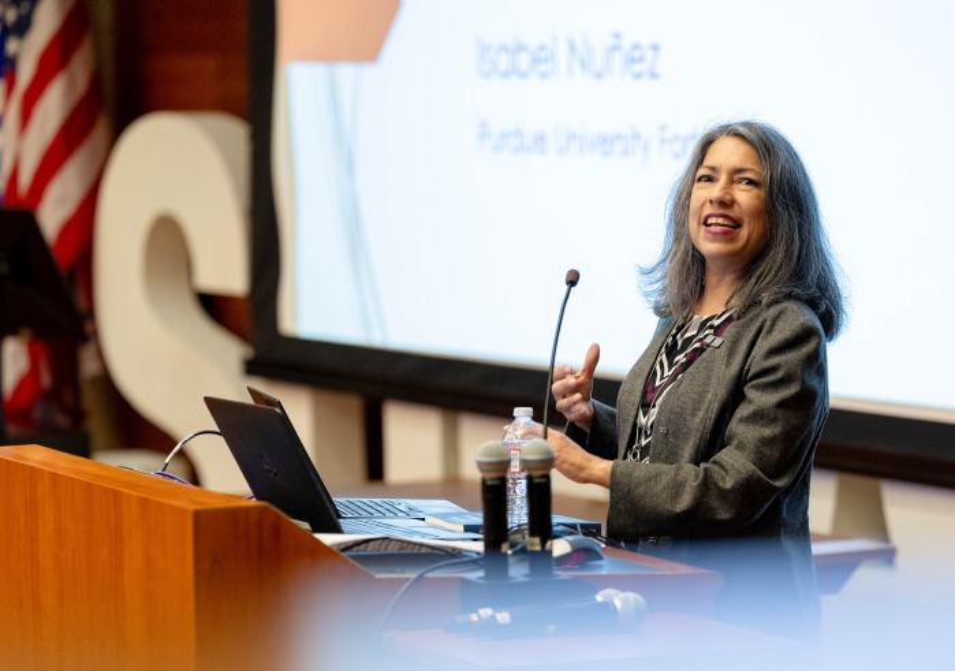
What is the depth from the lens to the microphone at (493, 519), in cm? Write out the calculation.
Opposite edges: (493, 441), (493, 580)
Physical span across the line of sight ≈ 20.9 cm
Apparent span = 580 - 441 = 139 px
Focal length ≈ 5730 px
Depth = focal length × physical span / apparent span = 5730 × 20.9 / 139 = 861.6 cm
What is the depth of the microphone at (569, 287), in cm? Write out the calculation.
Opposite edges: (576, 269), (542, 436)
Physical span across the line of sight ≈ 27.0 cm
Apparent span = √((576 - 542)² + (436 - 269)²) = 170 px
Depth = focal length × physical span / apparent span = 5730 × 27.0 / 170 = 910.1 cm
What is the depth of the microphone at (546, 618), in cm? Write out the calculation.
Opposite edges: (446, 624), (648, 609)
Physical span across the line of sight ≈ 30.4 cm
Apparent span = √((648 - 446)² + (624 - 609)²) = 203 px
Depth = focal length × physical span / apparent span = 5730 × 30.4 / 203 = 858.1 cm
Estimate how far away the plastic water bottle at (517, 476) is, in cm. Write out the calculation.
Opposite edges: (529, 407), (509, 529)
Physical span across the line of sight ≈ 20.5 cm
Apparent span = √((529 - 509)² + (529 - 407)²) = 124 px
Depth = focal length × physical span / apparent span = 5730 × 20.5 / 124 = 947.3 cm
